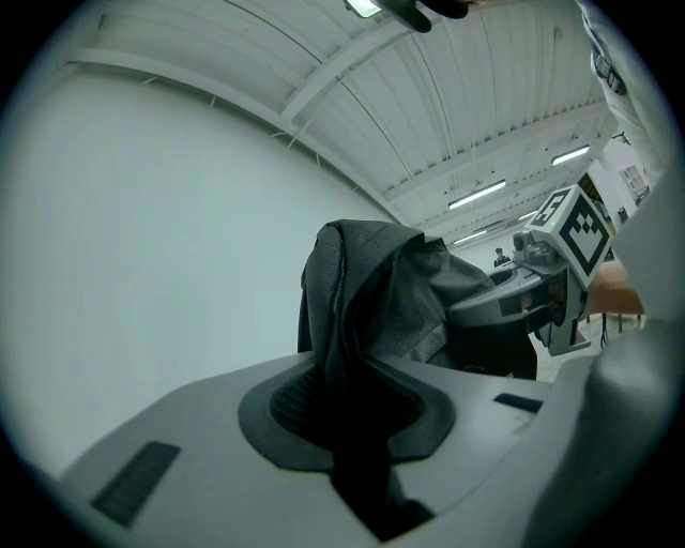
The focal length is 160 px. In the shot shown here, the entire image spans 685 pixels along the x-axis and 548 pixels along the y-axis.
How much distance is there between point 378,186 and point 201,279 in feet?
9.218

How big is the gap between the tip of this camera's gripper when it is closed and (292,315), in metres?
0.874

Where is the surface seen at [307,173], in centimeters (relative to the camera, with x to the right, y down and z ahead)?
(-37.6, -101.8, 149.8)

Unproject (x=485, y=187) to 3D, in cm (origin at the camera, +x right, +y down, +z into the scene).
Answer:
(279.8, -168.4, 238.6)

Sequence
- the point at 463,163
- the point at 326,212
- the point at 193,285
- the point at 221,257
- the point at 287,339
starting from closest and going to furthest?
the point at 193,285 → the point at 221,257 → the point at 287,339 → the point at 326,212 → the point at 463,163

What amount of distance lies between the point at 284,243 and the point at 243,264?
32.8 centimetres

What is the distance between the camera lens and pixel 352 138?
1.643 m

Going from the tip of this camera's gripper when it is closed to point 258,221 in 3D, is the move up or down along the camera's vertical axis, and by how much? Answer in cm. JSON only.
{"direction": "up", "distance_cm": 37.8}

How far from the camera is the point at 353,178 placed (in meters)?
2.016

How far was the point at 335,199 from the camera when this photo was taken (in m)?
1.750

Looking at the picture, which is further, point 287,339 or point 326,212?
point 326,212

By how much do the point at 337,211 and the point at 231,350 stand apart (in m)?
1.569

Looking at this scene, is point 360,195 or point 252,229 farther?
point 360,195

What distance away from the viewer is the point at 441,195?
10.130ft

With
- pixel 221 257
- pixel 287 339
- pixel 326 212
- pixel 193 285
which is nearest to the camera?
pixel 193 285

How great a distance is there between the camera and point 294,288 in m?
0.983

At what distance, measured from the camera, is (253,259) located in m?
0.825

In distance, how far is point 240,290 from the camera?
721 mm

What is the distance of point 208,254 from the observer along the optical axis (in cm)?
64.3

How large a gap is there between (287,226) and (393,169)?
2096 mm

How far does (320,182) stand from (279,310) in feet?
4.697

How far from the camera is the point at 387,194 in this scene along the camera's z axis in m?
2.730

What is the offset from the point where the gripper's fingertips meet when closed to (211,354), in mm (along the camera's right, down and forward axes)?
(-565, 293, 414)

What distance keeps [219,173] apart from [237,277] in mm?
690

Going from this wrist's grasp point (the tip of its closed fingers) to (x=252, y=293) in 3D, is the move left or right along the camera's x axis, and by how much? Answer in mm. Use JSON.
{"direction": "left", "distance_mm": 481}

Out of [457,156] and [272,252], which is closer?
[272,252]

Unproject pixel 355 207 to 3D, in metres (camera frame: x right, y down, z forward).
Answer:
(0.159, -0.896, 2.116)
